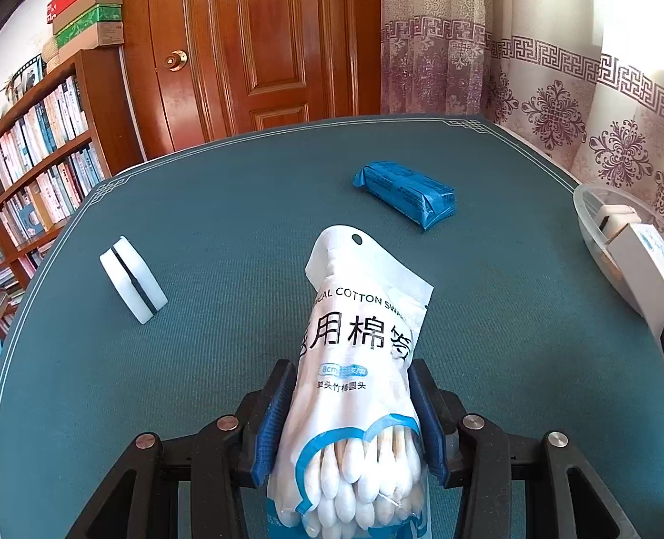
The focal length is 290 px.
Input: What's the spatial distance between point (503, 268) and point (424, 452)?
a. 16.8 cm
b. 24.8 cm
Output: a. 16.8 cm
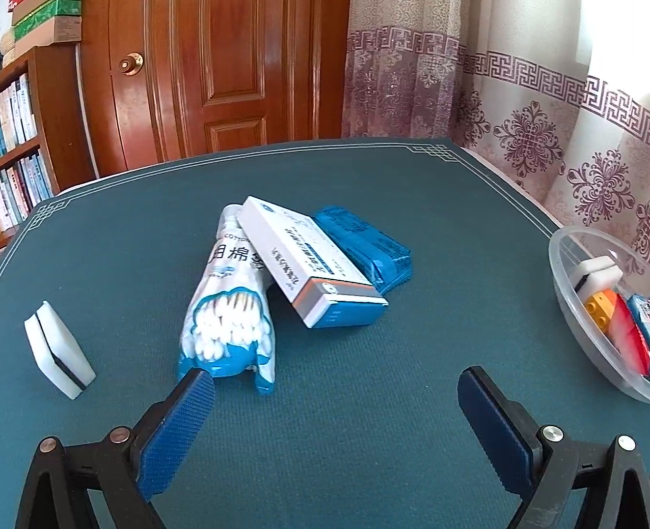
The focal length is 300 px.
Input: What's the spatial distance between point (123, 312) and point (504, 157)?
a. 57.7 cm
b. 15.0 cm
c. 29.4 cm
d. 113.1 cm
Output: a. 57.7 cm
